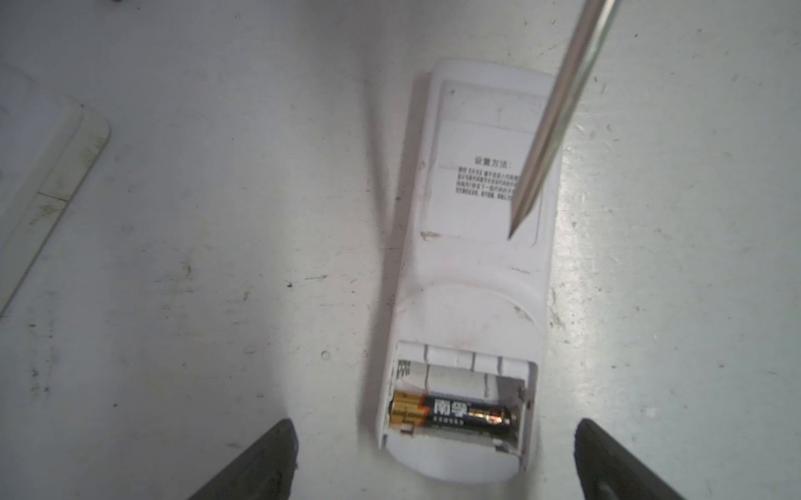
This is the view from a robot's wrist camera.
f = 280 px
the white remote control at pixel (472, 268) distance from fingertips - 5.5 centimetres
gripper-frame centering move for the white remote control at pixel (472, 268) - 1.7 centimetres right; 4.3 centimetres up
